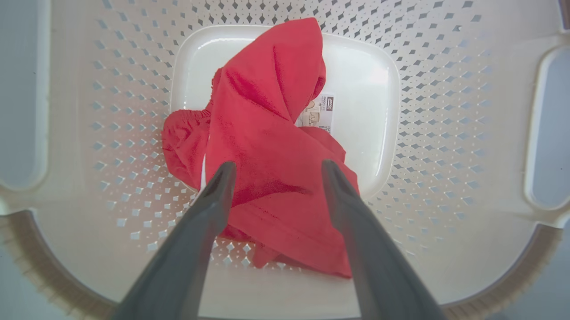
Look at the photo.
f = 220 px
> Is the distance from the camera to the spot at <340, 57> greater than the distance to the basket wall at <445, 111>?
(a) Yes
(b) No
(a)
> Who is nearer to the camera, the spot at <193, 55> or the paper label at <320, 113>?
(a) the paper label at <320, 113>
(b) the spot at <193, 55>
(b)
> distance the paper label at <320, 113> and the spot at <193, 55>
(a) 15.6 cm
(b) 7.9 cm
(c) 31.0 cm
(a)
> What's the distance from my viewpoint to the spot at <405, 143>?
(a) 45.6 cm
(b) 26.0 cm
(b)
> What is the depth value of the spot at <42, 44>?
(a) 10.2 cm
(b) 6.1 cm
(a)
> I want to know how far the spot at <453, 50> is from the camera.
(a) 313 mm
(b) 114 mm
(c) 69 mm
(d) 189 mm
(d)
